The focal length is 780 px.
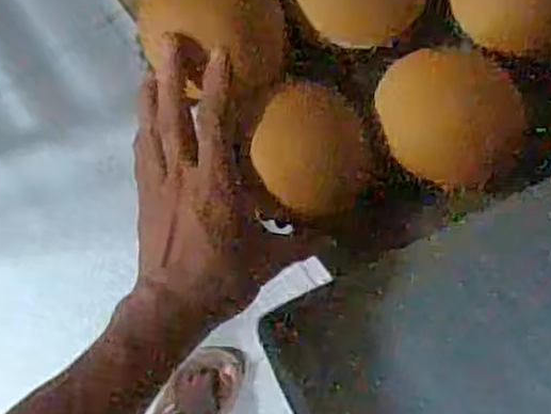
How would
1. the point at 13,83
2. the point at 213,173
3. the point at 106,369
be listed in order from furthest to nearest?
the point at 13,83 → the point at 213,173 → the point at 106,369

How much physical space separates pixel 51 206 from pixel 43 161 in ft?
0.258

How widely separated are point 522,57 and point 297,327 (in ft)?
0.811

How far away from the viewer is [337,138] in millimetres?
516

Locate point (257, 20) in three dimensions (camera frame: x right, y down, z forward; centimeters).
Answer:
(-1.1, -11.9, 51.3)

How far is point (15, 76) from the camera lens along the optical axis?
54.24 inches

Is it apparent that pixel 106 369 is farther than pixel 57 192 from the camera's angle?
No

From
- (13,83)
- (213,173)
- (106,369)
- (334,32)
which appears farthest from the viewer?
(13,83)

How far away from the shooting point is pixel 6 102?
1352 millimetres

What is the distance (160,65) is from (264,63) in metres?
0.065

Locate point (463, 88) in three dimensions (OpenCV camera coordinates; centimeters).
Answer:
(12.9, -8.1, 54.2)

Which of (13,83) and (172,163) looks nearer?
(172,163)

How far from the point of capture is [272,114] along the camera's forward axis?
495 millimetres

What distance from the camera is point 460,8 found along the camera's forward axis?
54.3cm

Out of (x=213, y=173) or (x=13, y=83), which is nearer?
(x=213, y=173)

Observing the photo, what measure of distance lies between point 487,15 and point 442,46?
4.0 cm

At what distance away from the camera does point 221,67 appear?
48.6cm

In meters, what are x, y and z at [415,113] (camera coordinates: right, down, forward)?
(0.094, -0.062, 0.531)

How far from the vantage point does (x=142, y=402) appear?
0.428m

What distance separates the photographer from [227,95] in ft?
1.587

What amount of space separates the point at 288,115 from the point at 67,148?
96.3 cm

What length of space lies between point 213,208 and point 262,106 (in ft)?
0.240

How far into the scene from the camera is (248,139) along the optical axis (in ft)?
1.602
